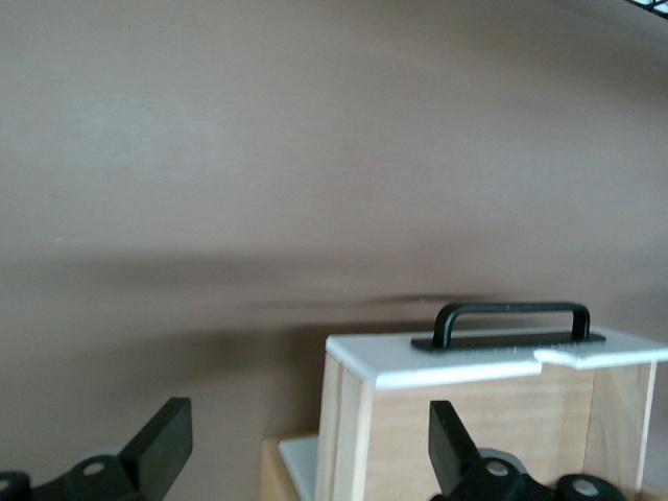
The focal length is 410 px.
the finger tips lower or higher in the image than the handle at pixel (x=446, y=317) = lower
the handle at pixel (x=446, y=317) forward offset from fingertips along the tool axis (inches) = 5.7
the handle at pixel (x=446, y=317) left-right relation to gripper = right
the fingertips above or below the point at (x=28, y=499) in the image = above
